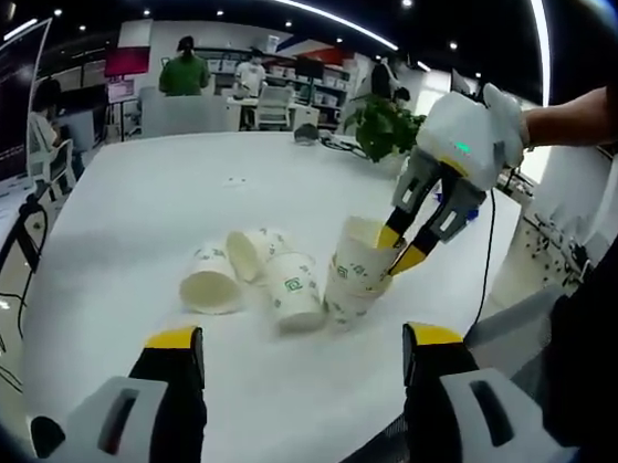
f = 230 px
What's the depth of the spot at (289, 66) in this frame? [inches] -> roughly 173 in
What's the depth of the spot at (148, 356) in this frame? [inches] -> roughly 3 in
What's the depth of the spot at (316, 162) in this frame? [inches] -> roughly 33 in
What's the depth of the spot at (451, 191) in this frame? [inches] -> roughly 7 in
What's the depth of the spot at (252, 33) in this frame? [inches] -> roughly 141 in
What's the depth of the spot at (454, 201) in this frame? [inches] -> roughly 7 in
